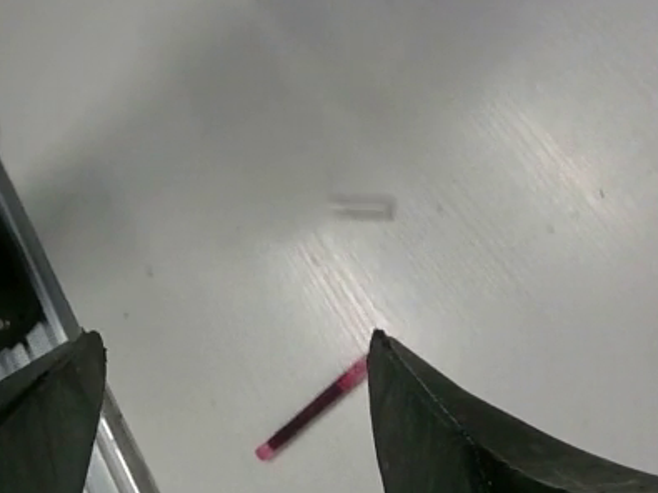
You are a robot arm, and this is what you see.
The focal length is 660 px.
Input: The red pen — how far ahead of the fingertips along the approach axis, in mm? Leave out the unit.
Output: 129
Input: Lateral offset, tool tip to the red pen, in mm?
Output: 65 to the right
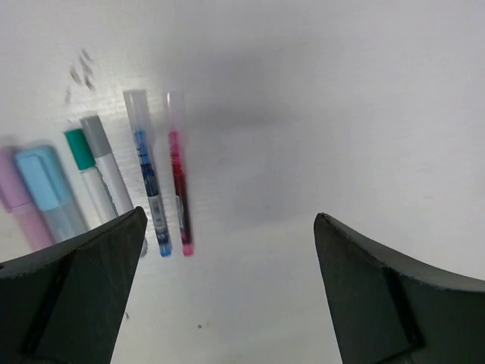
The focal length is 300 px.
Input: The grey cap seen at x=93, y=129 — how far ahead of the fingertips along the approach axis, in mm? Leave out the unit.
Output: 92
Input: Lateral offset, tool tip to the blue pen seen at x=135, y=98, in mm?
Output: 77 to the left
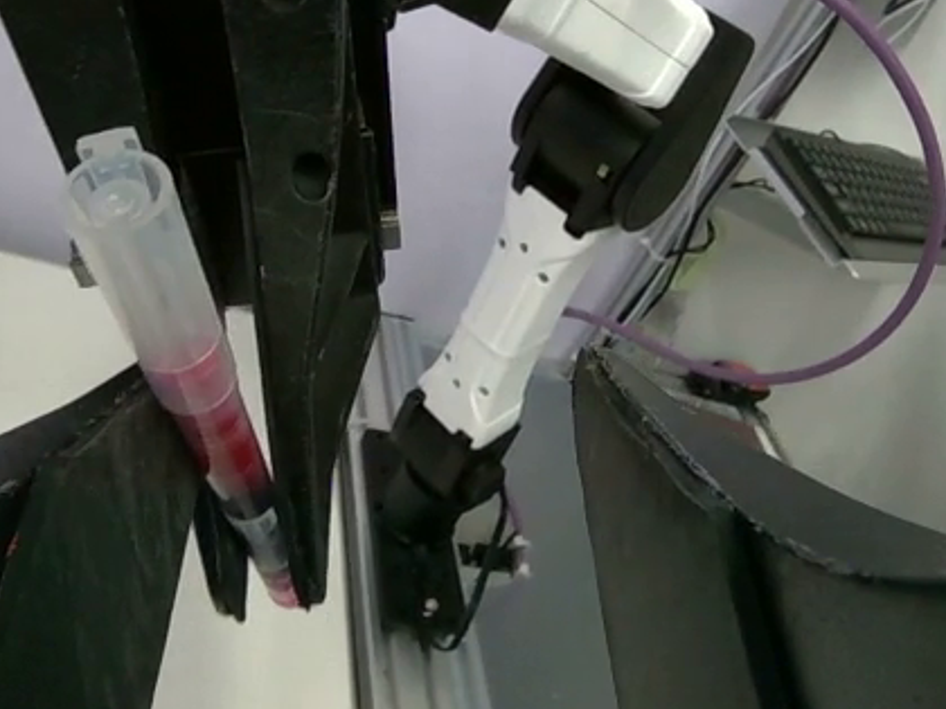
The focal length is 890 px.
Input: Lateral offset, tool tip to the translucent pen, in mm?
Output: 25 to the left
